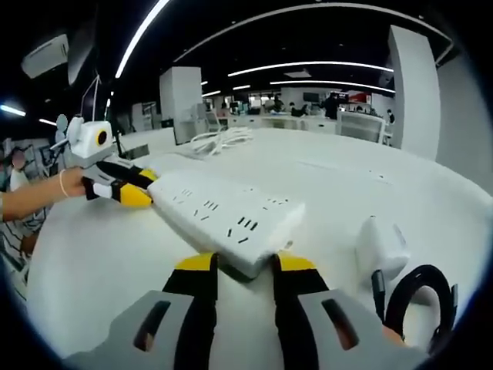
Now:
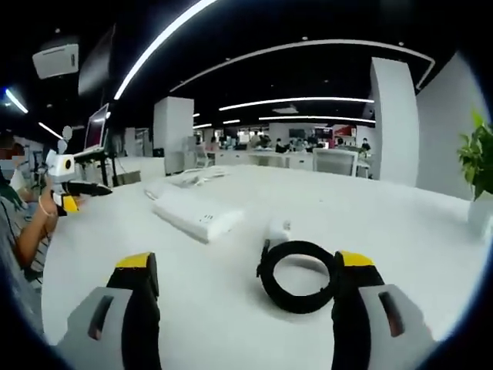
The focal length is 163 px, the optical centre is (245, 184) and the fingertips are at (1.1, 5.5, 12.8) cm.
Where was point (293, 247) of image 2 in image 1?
[422, 280]
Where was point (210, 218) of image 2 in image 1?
[255, 226]
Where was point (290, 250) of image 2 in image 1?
[419, 284]
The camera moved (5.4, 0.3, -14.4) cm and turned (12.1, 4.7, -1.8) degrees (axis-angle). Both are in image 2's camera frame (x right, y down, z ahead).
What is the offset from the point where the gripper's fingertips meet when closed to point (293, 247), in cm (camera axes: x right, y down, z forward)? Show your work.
Match in image 1: (422, 280)
Lens distortion: too large to triangulate
Depth by eye: about 18.2 cm
Right of the camera: about 5.8 cm
Down from the camera: about 7.7 cm
From the fingertips = (right, down, depth) - fingertips = (5.8, 7.7, 18.2) - (1.1, 5.5, 12.8) = (4.7, 2.2, 5.4) cm
If I closed now, would that point be between the fingertips? no
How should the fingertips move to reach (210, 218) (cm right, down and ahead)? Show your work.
Match in image 1: (255, 226)
Lens distortion: small
Without the rotation = (255, 226) rotated by (-12.1, -4.7, 1.8) degrees = (240, 265)
Parallax in y = 265 - 218 = 47 px
Pixels from centre = 265 - 184 = 81 px
Depth = (focal length * move down - pixels from centre * move ahead) / parallax = (163 * 0.3 - 81 * (-14.4)) / 47 = (48.9 - (-1166.4)) / 47 = 1215.3 / 47 = 25.9 cm
Right of the camera: about -5.7 cm
Down from the camera: about 5.6 cm
From the fingertips = (right, down, depth) - fingertips = (-5.7, 5.6, 25.9) - (1.1, 5.5, 12.8) = (-6.8, 0.1, 13.1) cm
If I closed now, would that point be between the fingertips? no
